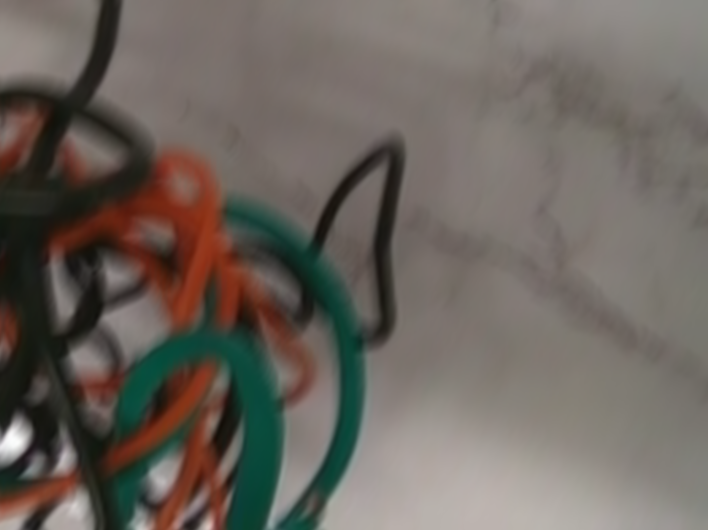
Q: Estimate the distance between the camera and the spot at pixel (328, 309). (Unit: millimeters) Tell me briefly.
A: Maybe 133mm.
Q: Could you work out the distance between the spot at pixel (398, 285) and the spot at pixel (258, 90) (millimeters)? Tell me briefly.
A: ~32mm
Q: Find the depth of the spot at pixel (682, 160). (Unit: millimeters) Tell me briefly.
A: Around 131mm.
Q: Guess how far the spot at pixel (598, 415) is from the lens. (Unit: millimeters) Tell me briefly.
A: Roughly 137mm.
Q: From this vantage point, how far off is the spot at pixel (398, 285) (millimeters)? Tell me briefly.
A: Roughly 141mm from the viewpoint.
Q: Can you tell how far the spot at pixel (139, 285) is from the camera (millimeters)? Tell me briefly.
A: The depth is 147mm.
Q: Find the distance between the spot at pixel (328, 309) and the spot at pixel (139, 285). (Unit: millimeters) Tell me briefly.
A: Around 30mm, point to point.
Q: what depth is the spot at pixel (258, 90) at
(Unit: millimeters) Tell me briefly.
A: 143mm.
